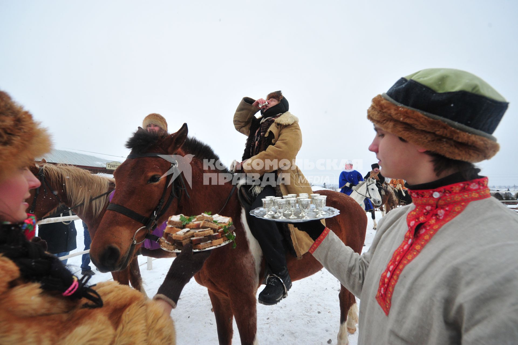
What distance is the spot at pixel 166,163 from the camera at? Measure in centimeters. 114.7 cm.
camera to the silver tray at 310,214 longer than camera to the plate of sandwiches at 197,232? Yes.
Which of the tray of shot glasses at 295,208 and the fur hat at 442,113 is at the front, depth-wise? The fur hat.
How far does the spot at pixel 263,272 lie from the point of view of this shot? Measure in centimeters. 128.1 cm.
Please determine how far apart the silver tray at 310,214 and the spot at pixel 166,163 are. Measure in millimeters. 692 mm.
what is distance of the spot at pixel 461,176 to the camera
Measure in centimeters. 56.9 cm.
